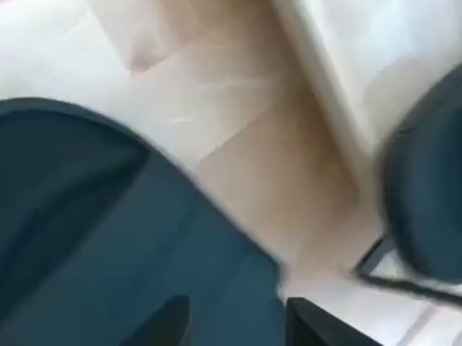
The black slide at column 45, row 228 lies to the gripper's left.
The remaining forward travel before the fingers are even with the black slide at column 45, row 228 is 63mm.
